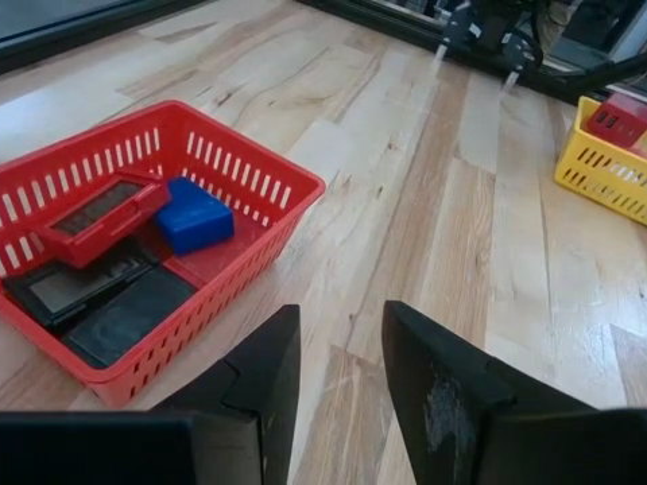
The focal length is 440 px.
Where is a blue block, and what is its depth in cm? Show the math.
Pixel: (193, 217)
Edges: (159, 226), (220, 200)
Apparent size = √((220 − 159)² + (226 − 200)²) = 66 px
Actual size ≈ 3.6 cm
Depth = focal length × actual size ÷ apparent size = 440 × 3.6 ÷ 66 = 24.0 cm
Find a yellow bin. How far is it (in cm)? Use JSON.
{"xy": [640, 167], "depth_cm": 38.1}
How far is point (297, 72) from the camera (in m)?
0.479
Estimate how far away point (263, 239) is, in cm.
20.1
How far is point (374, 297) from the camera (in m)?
0.269
